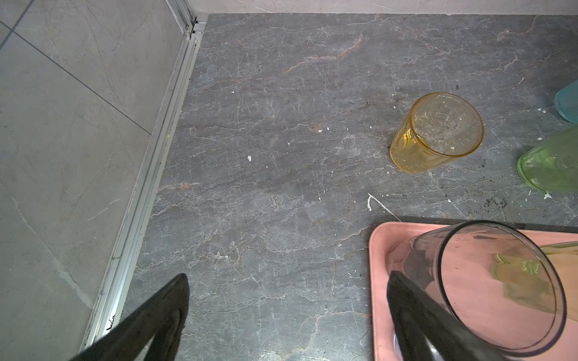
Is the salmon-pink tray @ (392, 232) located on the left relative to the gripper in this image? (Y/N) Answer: N
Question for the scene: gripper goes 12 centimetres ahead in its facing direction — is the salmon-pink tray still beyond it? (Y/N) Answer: Y
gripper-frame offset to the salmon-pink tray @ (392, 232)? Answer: right by 15.1 centimetres, then down by 11.5 centimetres, then forward by 16.0 centimetres
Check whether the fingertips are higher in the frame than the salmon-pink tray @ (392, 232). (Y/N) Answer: N
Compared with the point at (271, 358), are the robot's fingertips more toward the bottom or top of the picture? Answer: top
